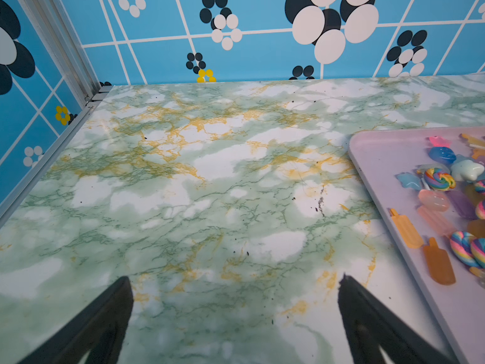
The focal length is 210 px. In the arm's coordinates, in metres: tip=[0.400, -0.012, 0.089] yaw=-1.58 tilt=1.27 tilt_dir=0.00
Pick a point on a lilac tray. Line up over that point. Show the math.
Lilac tray: pixel (479, 321)
Going straight down, the gripper lands at: (234, 330)
Gap right in the image ≈ 0.172 m
Gap up in the image ≈ 0.002 m
Image right, in the arm's axes = (cos(yaw), sin(yaw)) = (cos(-1.58), sin(-1.58)) = (-0.009, -1.000)
Image up, in the arm's axes = (-sin(yaw), cos(yaw)) = (1.000, -0.009)
Move = gap right × image right + gap up × image up = 0.172 × (-0.009, -1.000) + 0.002 × (1.000, -0.009) = (0.000, -0.172) m
New position = tip + move = (0.400, -0.012) + (0.000, -0.172) = (0.400, -0.184) m
Length of the move = √(0.000² + (-0.172)²) = 0.172 m
Lined up before moving (within 0.02 m)? 0.172 ≥ 0.02, so no
